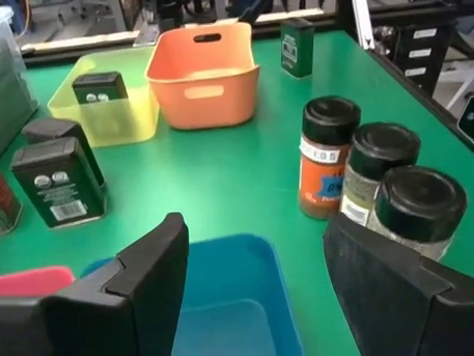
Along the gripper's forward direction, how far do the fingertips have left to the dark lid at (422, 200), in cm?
6.8 cm
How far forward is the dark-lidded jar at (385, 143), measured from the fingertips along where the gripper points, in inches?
4.7 in
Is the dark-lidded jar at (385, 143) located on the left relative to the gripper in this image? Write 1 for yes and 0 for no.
0
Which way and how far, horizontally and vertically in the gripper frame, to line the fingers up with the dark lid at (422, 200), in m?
0.097 m right and 0.021 m down
